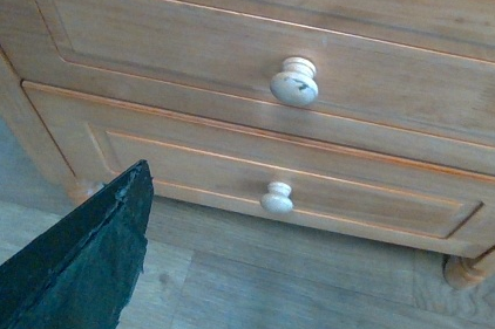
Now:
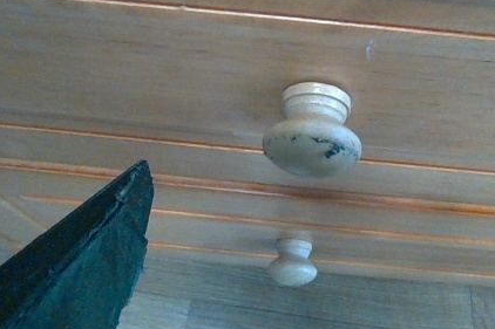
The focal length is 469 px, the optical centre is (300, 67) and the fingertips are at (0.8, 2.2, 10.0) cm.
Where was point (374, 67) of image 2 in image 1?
[327, 51]
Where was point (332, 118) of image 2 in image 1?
[305, 74]
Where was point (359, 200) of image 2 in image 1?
[321, 146]
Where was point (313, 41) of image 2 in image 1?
[298, 35]
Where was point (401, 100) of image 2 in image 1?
[341, 71]
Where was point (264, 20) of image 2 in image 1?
[277, 23]
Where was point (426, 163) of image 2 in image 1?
[359, 117]
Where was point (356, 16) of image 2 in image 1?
[318, 25]
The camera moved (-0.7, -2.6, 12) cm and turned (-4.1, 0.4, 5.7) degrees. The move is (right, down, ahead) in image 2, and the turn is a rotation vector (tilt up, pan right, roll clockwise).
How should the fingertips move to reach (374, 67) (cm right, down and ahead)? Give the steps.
Match in image 1: (327, 51)
Lens distortion: small
With the camera's turn undone = (327, 51) rotated by (4.1, -0.4, -5.7) degrees = (320, 15)
Shift in x = 320 − 374 = -54 px
Pixels from centre = 320 − 300 = 20 px
Depth = (focal length × move right − pixels from centre × move ahead) / shift = (469 × (-0.7) − 20 × 12) / (-54) = (-328.3 − 240) / (-54) = -568.3 / (-54) = 10.5 cm
Right of the camera = (x − centre x) × depth / focal length = (374 − 300) × 10.5 / 469 = 1.7 cm
Down from the camera = (y − centre y) × depth / focal length = (67 − 67) × 10.5 / 469 = 0.0 cm
Offset = (right, down, depth) − fingertips = (1.7, 0.0, 10.5) − (0.8, 2.2, 10.0) = (0.9, -2.2, 0.5) cm
Between the fingers? no
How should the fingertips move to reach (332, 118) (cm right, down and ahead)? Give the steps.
Match in image 1: (305, 74)
Lens distortion: small
With the camera's turn undone = (305, 74) rotated by (4.1, -0.4, -5.7) degrees = (301, 40)
Shift in y = 40 − 118 = -78 px
Pixels from centre = 40 − 67 = -27 px
Depth = (focal length × move down − pixels from centre × move ahead) / shift = (469 × (-2.6) − (-27) × 12) / (-78) = (-1219.4 − (-324)) / (-78) = -895.4 / (-78) = 11.5 cm
Right of the camera = (x − centre x) × depth / focal length = (332 − 300) × 11.5 / 469 = 0.8 cm
Down from the camera = (y − centre y) × depth / focal length = (118 − 67) × 11.5 / 469 = 1.3 cm
Offset = (right, down, depth) − fingertips = (0.8, 1.3, 11.5) − (0.8, 2.2, 10.0) = (0.0, -0.9, 1.5) cm
Between the fingers? no
